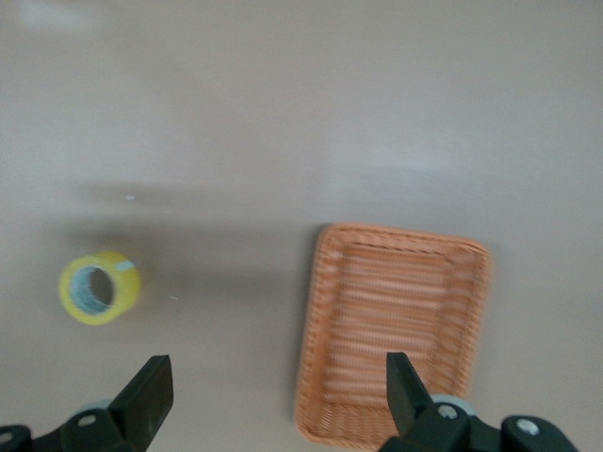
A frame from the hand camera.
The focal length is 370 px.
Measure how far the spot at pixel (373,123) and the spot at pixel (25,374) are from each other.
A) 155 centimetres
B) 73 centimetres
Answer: B
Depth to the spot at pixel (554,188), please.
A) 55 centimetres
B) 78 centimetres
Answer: A
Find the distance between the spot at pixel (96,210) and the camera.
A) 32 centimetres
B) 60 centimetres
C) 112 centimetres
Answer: B
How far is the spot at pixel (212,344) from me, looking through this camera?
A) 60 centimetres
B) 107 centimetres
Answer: A
